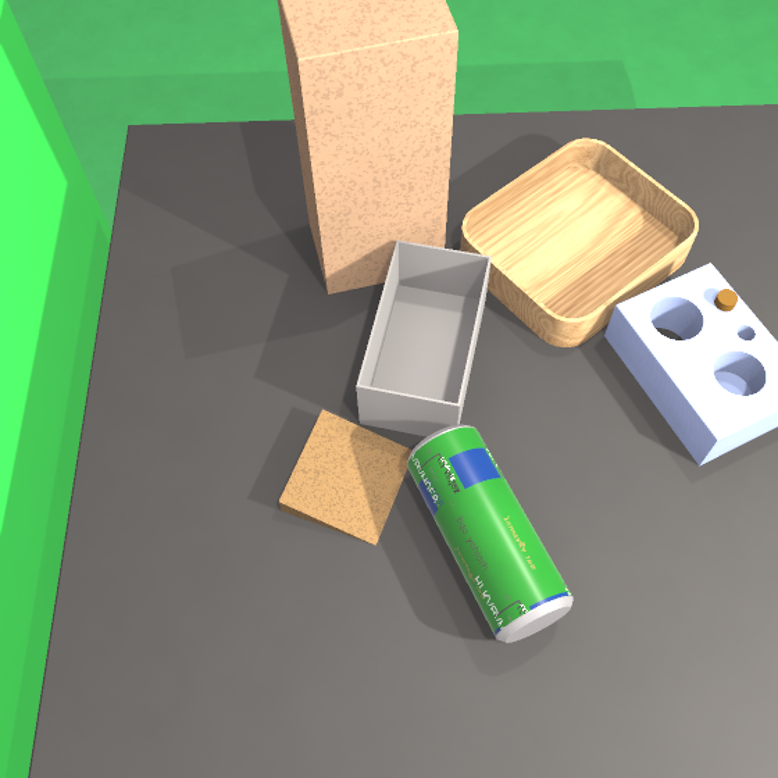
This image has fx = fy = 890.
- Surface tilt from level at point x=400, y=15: 0 deg
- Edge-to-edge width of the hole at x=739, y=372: 3.5 centimetres
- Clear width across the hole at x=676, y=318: 3.7 centimetres
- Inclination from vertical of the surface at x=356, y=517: 76 deg
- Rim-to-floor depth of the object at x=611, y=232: 3.1 centimetres
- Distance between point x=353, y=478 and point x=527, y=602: 15.1 centimetres
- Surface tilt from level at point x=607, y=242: 0 deg
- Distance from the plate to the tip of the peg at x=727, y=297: 0.8 centimetres
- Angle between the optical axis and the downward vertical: 29 deg
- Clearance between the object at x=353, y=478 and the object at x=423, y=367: 0.7 centimetres
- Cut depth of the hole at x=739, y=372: 2.9 centimetres
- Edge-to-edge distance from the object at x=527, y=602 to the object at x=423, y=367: 0.7 centimetres
